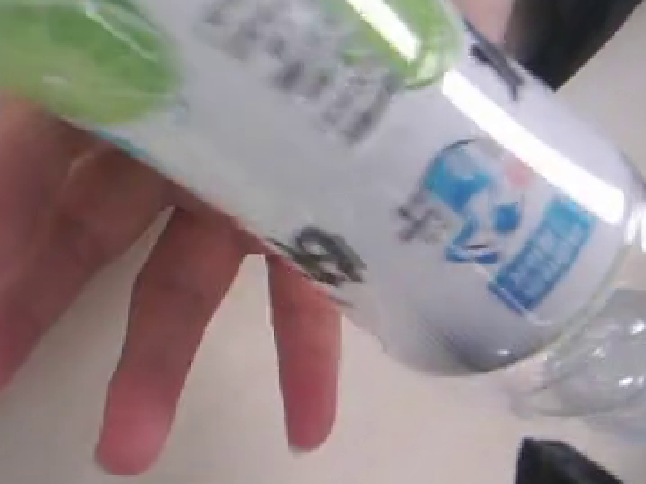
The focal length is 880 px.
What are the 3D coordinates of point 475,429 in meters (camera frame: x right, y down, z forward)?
(0.058, 0.072, 0.348)

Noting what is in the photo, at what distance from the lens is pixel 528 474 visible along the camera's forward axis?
0.117 metres

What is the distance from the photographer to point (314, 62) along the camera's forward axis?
0.359 feet

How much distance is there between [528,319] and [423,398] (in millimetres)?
205

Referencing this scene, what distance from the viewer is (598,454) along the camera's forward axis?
1.315 feet

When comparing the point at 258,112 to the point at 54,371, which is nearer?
the point at 258,112

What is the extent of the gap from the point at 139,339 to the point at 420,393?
165 mm

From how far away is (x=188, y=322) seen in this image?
18.9 cm

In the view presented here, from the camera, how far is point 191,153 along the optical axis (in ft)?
0.381

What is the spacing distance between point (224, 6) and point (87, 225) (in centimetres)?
10.3

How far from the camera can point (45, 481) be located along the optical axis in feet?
0.763

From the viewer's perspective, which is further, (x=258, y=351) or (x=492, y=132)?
(x=258, y=351)

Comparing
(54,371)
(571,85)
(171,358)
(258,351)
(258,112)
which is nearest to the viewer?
(258,112)

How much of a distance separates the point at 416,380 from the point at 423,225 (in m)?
0.211

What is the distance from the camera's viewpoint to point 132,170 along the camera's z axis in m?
0.193

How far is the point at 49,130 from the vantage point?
0.181 m

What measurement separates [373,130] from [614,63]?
32.6 centimetres

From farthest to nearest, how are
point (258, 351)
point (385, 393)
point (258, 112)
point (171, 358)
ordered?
point (385, 393)
point (258, 351)
point (171, 358)
point (258, 112)

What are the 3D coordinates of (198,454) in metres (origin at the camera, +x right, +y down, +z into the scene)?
(-0.038, 0.064, 0.265)

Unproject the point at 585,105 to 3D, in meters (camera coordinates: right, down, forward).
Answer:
(0.112, -0.059, 0.397)

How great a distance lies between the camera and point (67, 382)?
0.237 m
